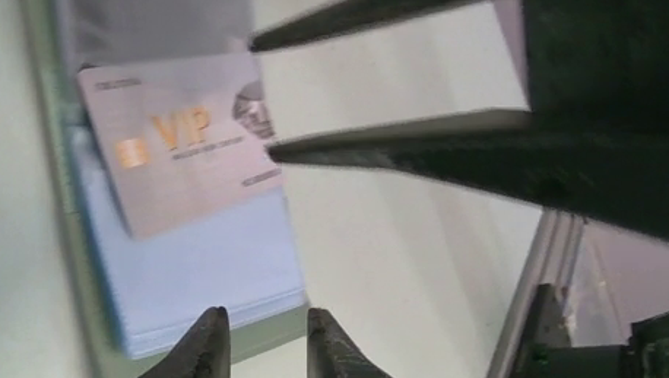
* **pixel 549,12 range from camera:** 16.2 cm
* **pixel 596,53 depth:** 15.1 cm
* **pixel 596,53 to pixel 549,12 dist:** 1.8 cm
